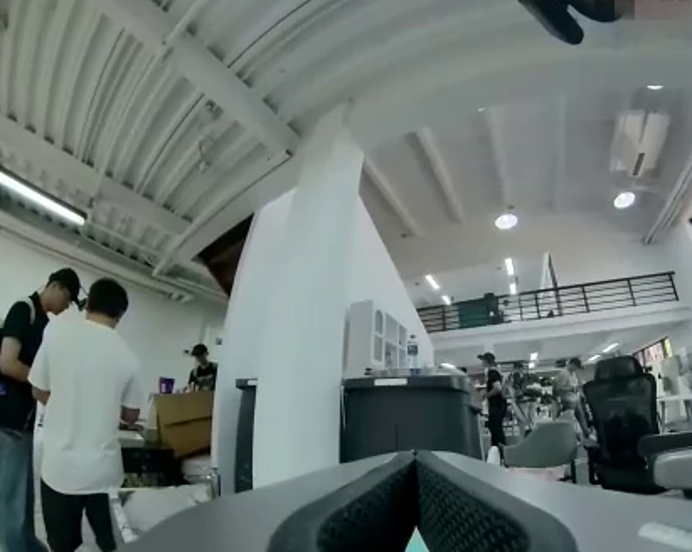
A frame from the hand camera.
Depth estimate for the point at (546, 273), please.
636 centimetres.
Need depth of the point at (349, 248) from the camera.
124 centimetres.
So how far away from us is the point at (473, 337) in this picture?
583 centimetres.
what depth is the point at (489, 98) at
110 centimetres.
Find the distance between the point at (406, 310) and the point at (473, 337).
315 centimetres.
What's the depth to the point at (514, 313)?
589 centimetres.
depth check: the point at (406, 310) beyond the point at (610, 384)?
Yes.
